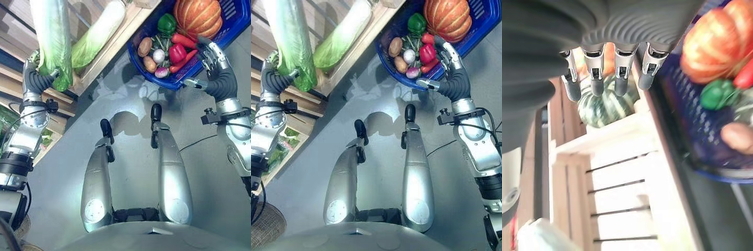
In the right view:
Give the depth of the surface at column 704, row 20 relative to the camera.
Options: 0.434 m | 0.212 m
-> 0.434 m
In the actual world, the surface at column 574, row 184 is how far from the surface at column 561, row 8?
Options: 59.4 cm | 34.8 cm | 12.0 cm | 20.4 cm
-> 59.4 cm
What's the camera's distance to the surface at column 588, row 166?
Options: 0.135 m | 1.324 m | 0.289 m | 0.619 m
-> 0.619 m
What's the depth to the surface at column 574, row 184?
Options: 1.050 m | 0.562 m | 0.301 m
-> 0.562 m
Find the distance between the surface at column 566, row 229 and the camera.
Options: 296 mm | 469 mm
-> 469 mm
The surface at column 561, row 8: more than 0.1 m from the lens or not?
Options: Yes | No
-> No
